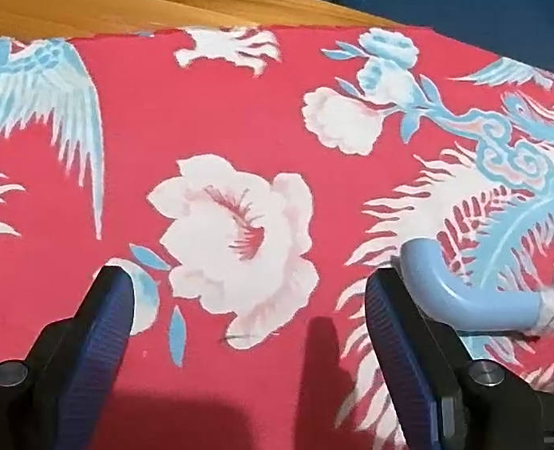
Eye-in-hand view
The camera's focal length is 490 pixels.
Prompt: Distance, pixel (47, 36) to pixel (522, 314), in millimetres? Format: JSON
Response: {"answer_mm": 234}

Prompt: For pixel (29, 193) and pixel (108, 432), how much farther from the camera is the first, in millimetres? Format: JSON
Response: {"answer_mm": 33}

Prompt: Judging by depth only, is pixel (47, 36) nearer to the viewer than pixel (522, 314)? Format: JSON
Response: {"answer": false}

